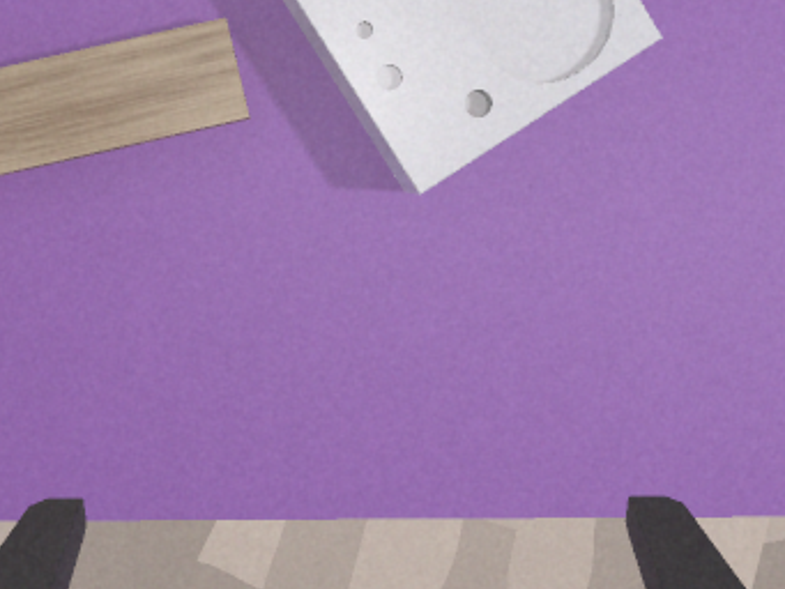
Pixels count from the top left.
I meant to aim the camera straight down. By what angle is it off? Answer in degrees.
9
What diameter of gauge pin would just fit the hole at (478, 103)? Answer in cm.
1
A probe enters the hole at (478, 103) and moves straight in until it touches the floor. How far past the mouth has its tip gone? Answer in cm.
1
